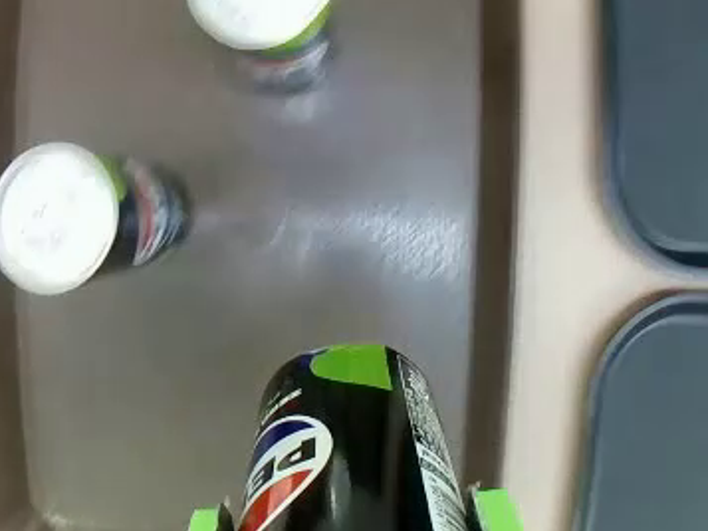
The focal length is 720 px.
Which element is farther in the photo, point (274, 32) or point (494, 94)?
point (494, 94)

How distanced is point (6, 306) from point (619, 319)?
34.0 cm

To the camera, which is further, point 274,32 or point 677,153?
point 677,153

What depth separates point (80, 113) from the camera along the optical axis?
36.2 cm

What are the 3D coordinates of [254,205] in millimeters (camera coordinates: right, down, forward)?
(-51, -32, 368)

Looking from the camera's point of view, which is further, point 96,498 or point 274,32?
point 96,498

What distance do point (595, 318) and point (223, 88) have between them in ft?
0.767

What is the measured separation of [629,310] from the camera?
0.380 m

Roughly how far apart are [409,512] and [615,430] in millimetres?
295

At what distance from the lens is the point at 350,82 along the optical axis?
14.28 inches

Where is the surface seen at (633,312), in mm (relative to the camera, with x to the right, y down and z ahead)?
(156, 24, 380)

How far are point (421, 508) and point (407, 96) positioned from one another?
0.882ft

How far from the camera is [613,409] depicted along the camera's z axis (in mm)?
384

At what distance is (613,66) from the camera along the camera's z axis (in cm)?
36.5

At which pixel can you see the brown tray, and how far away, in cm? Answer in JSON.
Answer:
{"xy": [357, 232], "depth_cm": 37.0}

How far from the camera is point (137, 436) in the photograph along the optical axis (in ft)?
1.246

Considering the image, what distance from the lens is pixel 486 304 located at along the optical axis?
37.4 centimetres

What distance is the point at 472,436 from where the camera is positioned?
37.9 centimetres
